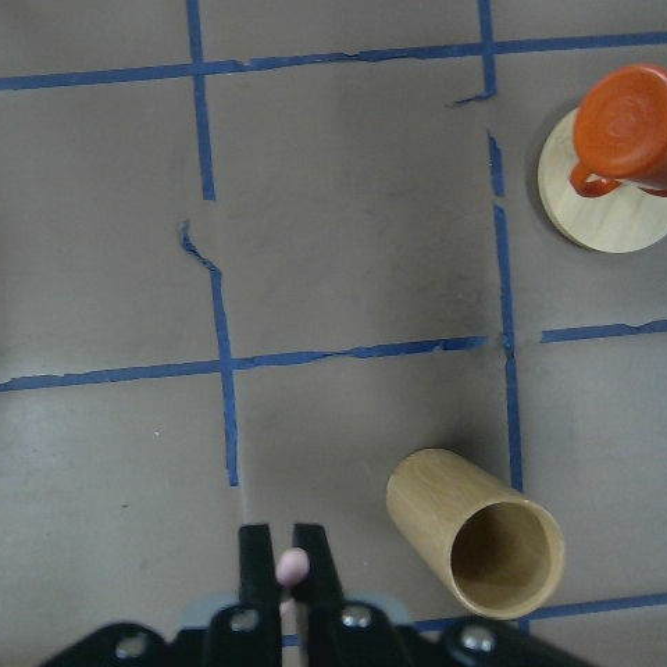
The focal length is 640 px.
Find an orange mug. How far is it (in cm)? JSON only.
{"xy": [624, 125], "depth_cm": 38.2}
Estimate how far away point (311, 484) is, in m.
0.534
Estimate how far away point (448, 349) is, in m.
0.531
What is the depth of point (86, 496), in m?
0.527
